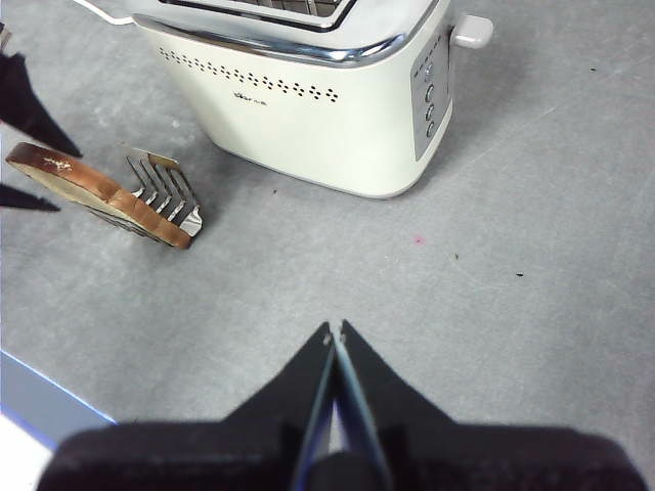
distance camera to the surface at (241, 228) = 47 cm
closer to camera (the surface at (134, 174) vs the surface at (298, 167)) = the surface at (298, 167)
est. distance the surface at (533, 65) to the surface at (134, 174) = 46 cm
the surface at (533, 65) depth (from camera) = 49 cm
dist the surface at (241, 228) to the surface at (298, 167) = 9 cm
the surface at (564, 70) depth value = 48 cm
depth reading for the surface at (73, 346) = 44 cm
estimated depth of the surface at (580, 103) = 46 cm
